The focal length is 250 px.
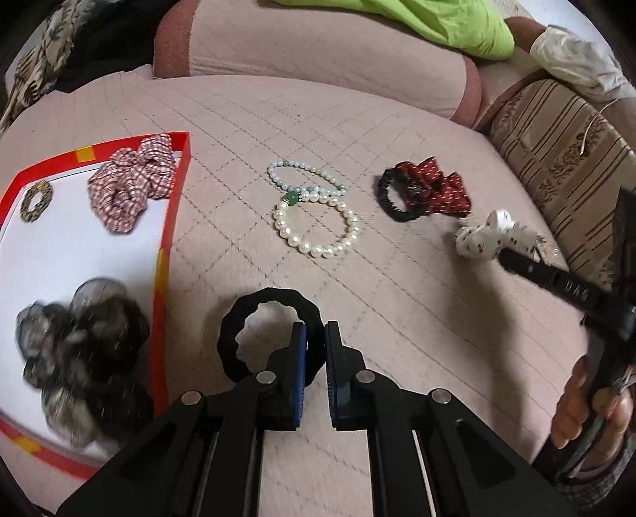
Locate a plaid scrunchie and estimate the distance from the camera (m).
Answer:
[131,191], 0.131 m

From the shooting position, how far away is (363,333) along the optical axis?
0.531ft

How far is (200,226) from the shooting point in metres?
0.17

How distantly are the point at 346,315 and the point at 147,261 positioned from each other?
14.3 centimetres

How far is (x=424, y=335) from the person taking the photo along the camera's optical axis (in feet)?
0.56

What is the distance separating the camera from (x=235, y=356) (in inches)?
4.70

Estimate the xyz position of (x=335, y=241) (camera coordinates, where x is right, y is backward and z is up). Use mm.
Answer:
(16, -195, 20)

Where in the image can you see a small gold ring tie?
[37, 199]

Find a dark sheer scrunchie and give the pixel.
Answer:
[80, 350]

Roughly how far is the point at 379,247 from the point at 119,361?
0.653ft

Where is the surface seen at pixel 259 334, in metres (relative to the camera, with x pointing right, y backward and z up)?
(-0.035, -0.144, -0.042)

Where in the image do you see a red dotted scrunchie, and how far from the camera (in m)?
[433,186], 0.234 m

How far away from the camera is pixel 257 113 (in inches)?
10.10

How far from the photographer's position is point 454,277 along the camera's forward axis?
0.21m

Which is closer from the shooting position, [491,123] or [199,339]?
[199,339]

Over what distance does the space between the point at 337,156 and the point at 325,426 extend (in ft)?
0.82

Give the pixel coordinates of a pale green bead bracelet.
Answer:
(301, 179)

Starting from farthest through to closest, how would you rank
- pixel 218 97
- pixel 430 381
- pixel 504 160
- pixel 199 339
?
pixel 504 160
pixel 218 97
pixel 430 381
pixel 199 339

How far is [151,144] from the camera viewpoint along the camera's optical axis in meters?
0.15

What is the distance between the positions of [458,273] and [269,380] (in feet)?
0.69

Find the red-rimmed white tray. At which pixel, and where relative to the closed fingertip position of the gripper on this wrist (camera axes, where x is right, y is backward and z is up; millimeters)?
[167,222], offset (-96, -5, 63)

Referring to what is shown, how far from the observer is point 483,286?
0.702 feet

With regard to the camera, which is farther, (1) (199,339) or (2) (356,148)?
(2) (356,148)
